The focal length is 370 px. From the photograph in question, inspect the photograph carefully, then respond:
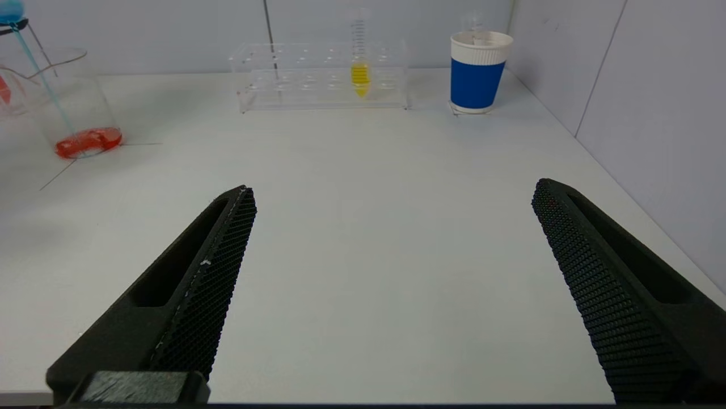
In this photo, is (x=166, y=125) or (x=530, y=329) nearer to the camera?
(x=530, y=329)

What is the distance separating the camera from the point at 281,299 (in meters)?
0.265

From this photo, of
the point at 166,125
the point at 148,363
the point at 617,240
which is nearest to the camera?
the point at 148,363

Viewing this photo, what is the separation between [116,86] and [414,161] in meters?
0.541

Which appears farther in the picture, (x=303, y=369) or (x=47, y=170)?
(x=47, y=170)

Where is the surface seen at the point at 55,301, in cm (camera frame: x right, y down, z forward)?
(-22.6, 6.7, 26.7)

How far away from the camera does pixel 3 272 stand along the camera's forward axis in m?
0.290

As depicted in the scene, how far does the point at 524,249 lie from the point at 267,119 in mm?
365

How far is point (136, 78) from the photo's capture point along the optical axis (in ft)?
2.122

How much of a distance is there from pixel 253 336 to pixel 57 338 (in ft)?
0.428

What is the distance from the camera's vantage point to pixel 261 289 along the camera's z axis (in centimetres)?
27.3

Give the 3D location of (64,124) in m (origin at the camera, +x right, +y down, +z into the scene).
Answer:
(-0.334, -0.094, 0.405)

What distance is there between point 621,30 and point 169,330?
45.7 cm

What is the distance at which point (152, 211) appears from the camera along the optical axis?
0.348 metres

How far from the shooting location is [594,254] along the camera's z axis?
0.090m

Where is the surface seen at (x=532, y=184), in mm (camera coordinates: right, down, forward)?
(168, -25, 373)

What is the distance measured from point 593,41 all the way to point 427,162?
23.0 cm

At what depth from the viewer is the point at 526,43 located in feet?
1.868

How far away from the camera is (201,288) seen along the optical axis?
8.4 centimetres

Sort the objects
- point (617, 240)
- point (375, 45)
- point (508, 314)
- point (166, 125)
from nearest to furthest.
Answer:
1. point (617, 240)
2. point (508, 314)
3. point (166, 125)
4. point (375, 45)

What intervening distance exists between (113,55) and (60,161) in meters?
0.315

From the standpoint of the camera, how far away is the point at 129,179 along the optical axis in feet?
1.281

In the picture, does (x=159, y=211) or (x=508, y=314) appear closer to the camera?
(x=508, y=314)
